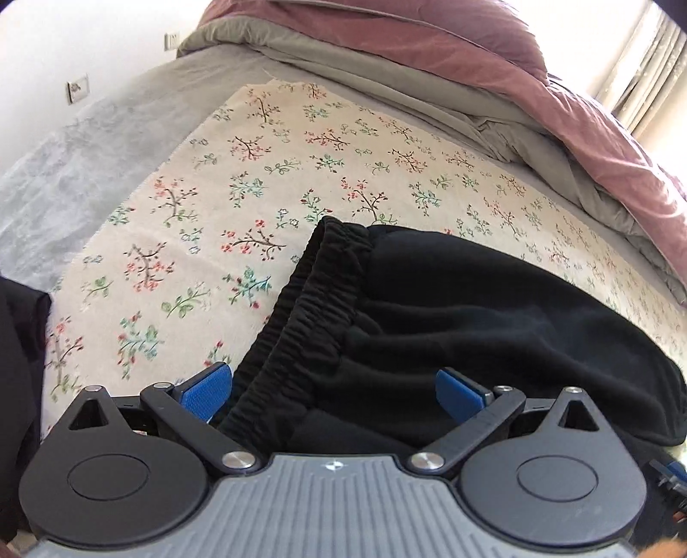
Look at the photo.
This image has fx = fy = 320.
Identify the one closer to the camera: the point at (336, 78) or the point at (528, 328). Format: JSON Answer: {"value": "point at (528, 328)"}
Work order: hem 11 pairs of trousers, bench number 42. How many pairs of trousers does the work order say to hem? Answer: 11 pairs
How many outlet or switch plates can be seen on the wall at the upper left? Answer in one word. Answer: Two
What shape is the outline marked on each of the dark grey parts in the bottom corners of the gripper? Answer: Each outline is a rounded oval, close to a circle.
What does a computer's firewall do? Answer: It monitors network traffic and blocks connections that its rules don't allow.
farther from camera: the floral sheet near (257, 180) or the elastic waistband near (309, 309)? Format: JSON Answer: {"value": "floral sheet"}
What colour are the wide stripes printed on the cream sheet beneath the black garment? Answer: The cream sheet has no stripes; it is printed with small sprigs of leaves and flowers.
